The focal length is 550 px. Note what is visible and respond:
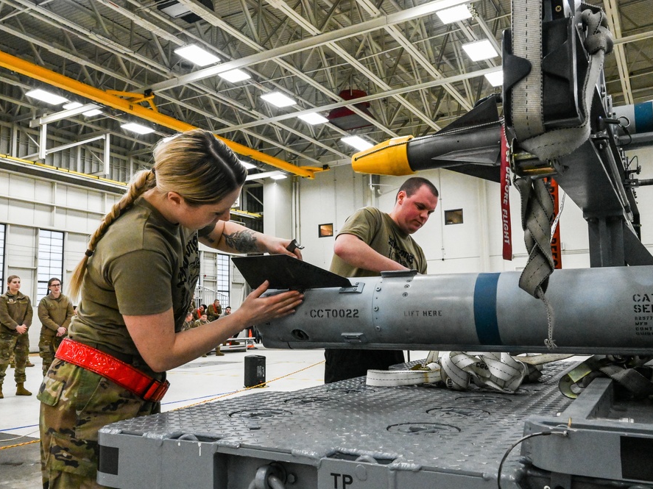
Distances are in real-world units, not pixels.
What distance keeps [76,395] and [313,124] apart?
14472mm

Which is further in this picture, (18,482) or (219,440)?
(18,482)

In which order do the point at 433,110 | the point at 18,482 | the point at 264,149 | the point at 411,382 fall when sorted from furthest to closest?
the point at 264,149
the point at 433,110
the point at 18,482
the point at 411,382

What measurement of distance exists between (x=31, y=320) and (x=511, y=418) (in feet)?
27.7

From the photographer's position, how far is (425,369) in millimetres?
2542

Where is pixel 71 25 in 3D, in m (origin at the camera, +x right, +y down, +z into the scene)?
(-4.47, -3.85, 9.64)

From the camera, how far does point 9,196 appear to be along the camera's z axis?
14.7 metres

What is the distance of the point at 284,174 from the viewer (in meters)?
18.1

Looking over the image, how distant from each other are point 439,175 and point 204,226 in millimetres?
16354

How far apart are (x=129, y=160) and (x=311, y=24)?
10532 mm

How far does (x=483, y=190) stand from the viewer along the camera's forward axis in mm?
16550

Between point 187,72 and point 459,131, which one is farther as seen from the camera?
point 187,72

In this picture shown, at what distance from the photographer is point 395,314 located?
81.6 inches

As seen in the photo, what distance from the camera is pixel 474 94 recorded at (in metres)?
14.1

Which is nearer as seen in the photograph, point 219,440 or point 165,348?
point 219,440

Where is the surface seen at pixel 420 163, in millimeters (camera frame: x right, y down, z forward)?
(574, -494, 3338)

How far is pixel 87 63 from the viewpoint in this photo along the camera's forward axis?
11.3 meters

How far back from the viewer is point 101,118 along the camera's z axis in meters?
16.1

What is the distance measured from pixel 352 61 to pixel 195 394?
7406 millimetres

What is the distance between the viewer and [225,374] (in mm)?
10396

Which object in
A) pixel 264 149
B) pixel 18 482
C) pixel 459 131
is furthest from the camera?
pixel 264 149

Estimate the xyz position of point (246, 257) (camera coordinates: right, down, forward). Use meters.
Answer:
(-0.30, 0.05, 2.02)

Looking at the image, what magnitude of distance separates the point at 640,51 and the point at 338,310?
13.1 metres
